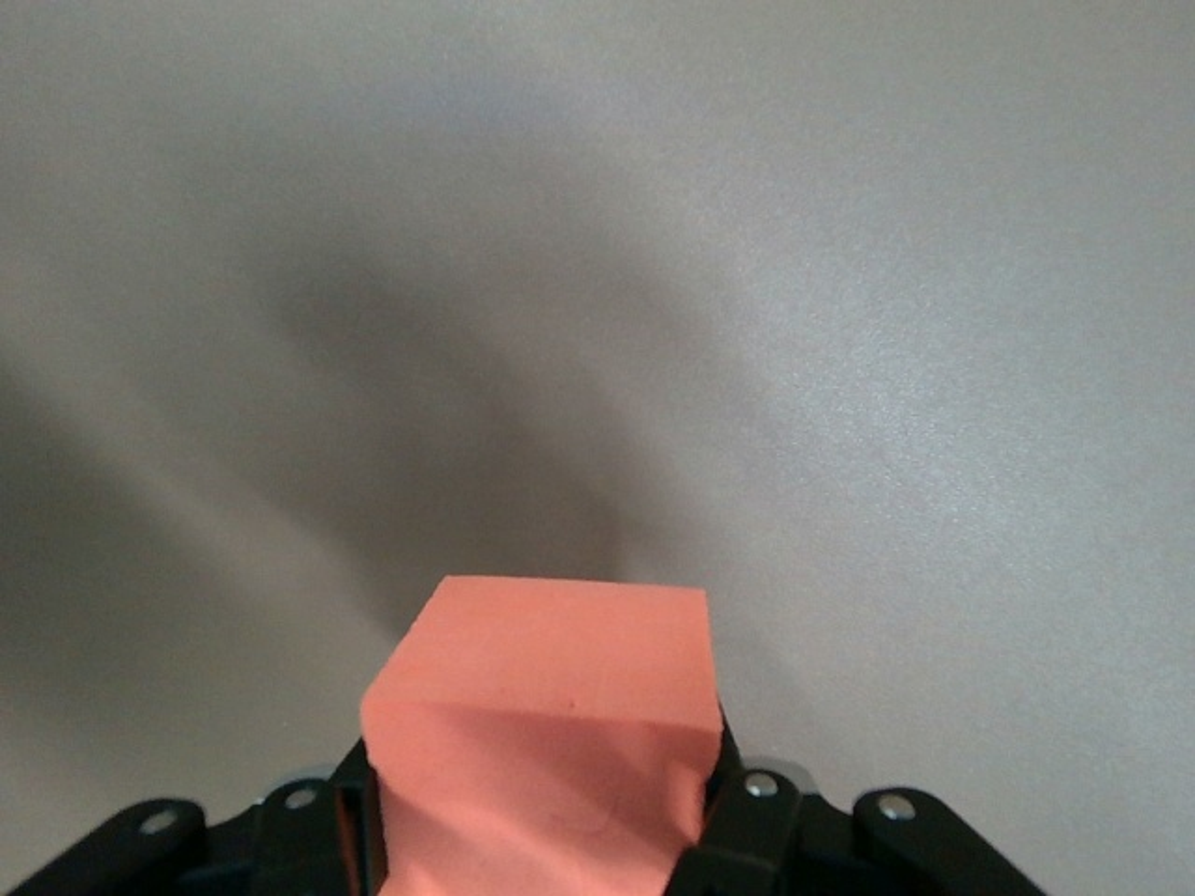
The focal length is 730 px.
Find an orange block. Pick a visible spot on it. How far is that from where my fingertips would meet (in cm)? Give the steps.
Where the fingertips would meet: pixel (554, 714), depth ≈ 16.4 cm
Orange block: pixel (542, 719), depth ≈ 11.9 cm
Ahead = object depth - fingertip depth = 11.9 - 16.4 = -4.5 cm
Right of the fingertips ≈ 0.1 cm
Down from the fingertips ≈ -1.5 cm
Straight-line distance = sqrt(ahead^2 + right^2 + down^2) = sqrt((-4.5)^2 + 0.1^2 + (-1.5)^2) = 4.7 cm
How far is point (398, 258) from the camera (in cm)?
20.7
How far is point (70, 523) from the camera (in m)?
0.23
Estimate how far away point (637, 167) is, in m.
0.20
